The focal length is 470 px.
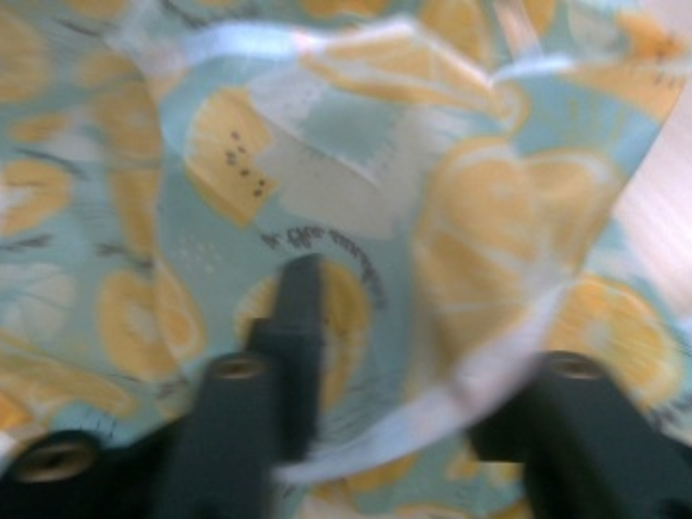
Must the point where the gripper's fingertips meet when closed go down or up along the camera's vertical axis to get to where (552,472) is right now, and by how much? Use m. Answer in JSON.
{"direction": "down", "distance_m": 0.021}

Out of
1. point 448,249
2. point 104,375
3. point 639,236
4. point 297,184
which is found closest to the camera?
point 448,249

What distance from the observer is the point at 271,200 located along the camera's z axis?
128mm

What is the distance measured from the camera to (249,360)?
0.069 m

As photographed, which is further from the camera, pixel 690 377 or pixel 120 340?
pixel 690 377

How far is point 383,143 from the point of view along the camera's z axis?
0.412 ft

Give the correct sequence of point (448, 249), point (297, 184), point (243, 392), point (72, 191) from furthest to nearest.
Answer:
point (72, 191)
point (297, 184)
point (448, 249)
point (243, 392)

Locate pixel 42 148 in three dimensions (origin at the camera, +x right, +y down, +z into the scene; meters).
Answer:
(-0.146, -0.053, 0.219)

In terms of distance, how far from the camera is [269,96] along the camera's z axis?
0.144 meters

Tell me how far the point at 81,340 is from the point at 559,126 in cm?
20.7

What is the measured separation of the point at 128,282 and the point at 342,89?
0.384 feet

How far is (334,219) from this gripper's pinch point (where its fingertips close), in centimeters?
2.0

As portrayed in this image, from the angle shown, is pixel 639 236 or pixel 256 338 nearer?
pixel 256 338

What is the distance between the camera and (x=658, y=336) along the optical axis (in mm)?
218

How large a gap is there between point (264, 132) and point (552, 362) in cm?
10.1

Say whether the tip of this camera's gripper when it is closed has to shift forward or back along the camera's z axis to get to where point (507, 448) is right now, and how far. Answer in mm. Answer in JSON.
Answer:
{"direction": "back", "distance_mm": 38}

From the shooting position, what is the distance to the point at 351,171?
125mm

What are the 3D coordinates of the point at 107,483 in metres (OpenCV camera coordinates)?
(-0.028, 0.026, 0.054)

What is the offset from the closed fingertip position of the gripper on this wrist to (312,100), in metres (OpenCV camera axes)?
(-0.015, -0.054, 0.027)

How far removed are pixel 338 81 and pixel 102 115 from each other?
14.6 cm

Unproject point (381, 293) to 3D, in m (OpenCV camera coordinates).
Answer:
(0.008, 0.007, 0.101)

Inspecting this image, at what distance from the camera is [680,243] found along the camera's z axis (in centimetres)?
25.8

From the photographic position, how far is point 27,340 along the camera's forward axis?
0.579 ft

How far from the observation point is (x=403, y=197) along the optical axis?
11.3cm

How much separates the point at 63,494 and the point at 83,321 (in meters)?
0.147

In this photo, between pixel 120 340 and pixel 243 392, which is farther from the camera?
pixel 120 340
